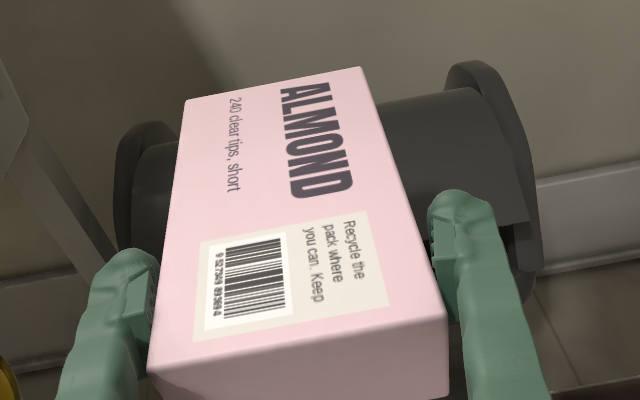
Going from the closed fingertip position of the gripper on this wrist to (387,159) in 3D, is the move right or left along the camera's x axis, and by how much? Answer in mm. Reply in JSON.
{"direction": "right", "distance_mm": 27}

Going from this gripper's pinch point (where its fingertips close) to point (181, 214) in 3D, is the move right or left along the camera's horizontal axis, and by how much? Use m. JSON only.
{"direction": "left", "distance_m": 0.033}

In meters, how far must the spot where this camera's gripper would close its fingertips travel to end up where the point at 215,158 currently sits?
0.043

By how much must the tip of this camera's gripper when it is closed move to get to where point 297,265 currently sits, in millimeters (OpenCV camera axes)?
(1, -1, -29)

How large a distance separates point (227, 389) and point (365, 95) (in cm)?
11.1

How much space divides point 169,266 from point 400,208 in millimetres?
63

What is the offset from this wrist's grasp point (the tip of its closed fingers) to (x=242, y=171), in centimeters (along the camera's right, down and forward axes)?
(-1.7, -2.6, 0.4)

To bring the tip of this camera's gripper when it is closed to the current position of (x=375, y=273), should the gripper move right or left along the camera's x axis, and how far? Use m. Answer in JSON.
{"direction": "right", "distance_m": 0.020}

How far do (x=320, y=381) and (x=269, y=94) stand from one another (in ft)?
0.368

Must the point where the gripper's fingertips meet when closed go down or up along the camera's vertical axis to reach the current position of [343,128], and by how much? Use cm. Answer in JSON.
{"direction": "up", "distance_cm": 4.1}

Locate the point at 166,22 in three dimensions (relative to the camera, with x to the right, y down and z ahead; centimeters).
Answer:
(-16.3, -18.8, 60.2)

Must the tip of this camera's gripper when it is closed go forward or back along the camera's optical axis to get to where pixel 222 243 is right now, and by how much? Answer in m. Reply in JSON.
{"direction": "back", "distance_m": 0.019}

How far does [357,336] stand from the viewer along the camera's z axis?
0.126 metres

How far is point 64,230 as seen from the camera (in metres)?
0.529

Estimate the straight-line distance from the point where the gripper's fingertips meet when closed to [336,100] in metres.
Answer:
0.060

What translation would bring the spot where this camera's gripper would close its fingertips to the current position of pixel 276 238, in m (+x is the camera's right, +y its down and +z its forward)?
(-0.005, -0.007, -0.021)

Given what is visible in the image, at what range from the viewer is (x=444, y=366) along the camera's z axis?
13.8 cm

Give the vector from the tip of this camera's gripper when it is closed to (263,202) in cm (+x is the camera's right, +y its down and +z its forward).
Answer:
(-0.9, -1.7, -0.9)

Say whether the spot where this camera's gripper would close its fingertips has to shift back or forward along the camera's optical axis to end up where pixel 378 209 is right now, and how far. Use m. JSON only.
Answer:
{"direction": "back", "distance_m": 0.019}

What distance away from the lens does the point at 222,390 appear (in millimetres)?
134
